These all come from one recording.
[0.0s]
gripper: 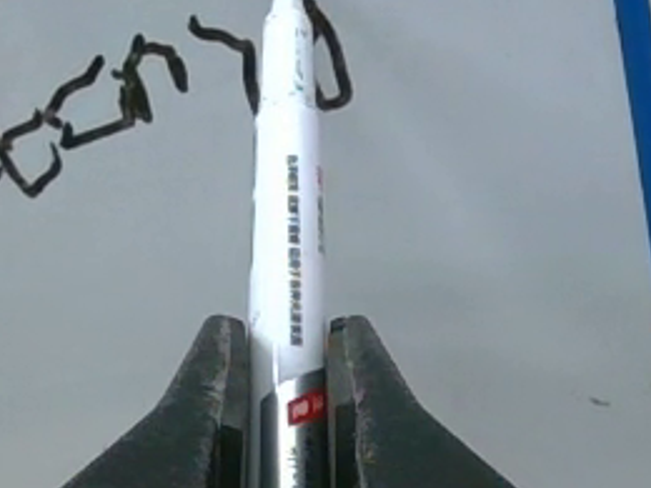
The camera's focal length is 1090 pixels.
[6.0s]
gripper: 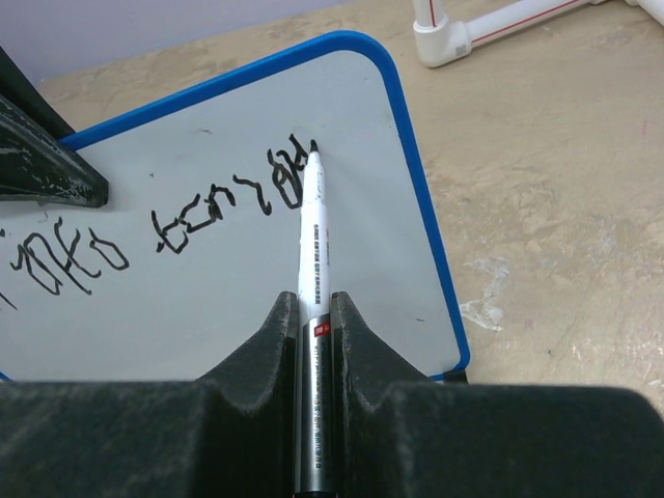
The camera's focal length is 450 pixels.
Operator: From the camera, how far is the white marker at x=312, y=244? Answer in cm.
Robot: ~15.0 centimetres.
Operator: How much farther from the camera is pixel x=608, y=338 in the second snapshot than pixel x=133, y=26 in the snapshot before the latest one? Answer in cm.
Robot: 9.3 centimetres.
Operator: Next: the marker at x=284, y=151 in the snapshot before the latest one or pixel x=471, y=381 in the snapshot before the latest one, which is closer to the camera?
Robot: The marker at x=284, y=151 in the snapshot before the latest one.
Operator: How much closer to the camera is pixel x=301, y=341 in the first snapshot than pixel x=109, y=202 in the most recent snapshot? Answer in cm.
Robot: 7.0 centimetres.
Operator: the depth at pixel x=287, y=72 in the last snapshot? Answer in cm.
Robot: ~16.6 centimetres.
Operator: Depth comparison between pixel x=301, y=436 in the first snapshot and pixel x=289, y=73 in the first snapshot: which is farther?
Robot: Pixel x=289, y=73 in the first snapshot.
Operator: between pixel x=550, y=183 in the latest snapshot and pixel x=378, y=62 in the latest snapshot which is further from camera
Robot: Pixel x=550, y=183 in the latest snapshot.
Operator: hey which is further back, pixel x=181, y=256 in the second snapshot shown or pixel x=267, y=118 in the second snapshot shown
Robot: Pixel x=181, y=256 in the second snapshot shown.
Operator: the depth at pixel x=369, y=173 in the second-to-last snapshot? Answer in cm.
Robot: ~20.5 centimetres.
